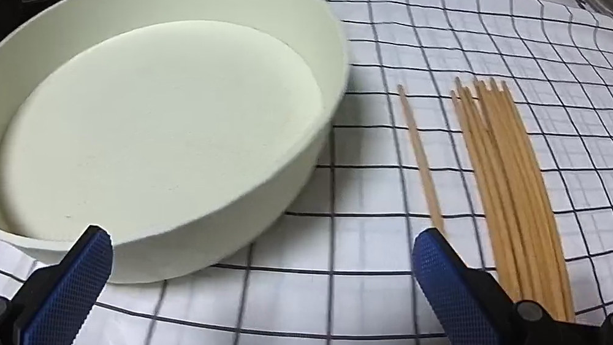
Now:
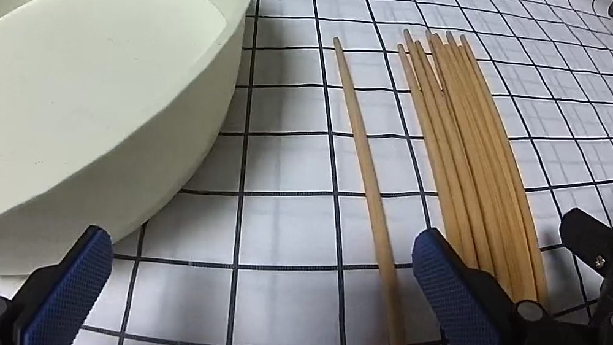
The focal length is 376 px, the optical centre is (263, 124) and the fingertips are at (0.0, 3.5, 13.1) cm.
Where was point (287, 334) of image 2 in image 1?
[374, 325]
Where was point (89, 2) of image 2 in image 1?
[177, 41]
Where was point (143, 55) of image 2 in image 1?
[240, 96]
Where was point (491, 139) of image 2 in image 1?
[527, 171]
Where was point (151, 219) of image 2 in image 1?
[259, 236]
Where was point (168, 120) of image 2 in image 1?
[295, 163]
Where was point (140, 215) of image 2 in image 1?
[254, 233]
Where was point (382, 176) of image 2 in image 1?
[442, 202]
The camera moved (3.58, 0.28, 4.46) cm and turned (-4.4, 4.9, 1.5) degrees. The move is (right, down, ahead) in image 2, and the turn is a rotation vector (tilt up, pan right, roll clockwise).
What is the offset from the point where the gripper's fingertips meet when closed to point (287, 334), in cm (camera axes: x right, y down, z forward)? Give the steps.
Match in image 1: (374, 325)
Lens distortion: too large to triangulate
Estimated depth ≈ 14.0 cm
Right of the camera ≈ 1.0 cm
Down from the camera ≈ 8.8 cm
From the fingertips = (right, down, depth) - fingertips = (1.0, 8.8, 14.0) - (0.0, 3.5, 13.1) = (1.0, 5.3, 0.9) cm
Between the fingers? no
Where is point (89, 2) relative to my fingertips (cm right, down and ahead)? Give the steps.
Match in image 1: (177, 41)
Lens distortion: too large to triangulate
Estimated depth ≈ 27.8 cm
Right of the camera ≈ -14.5 cm
Down from the camera ≈ -10.2 cm
From the fingertips = (right, down, depth) - fingertips = (-14.5, -10.2, 27.8) - (0.0, 3.5, 13.1) = (-14.5, -13.7, 14.7) cm
Between the fingers? no
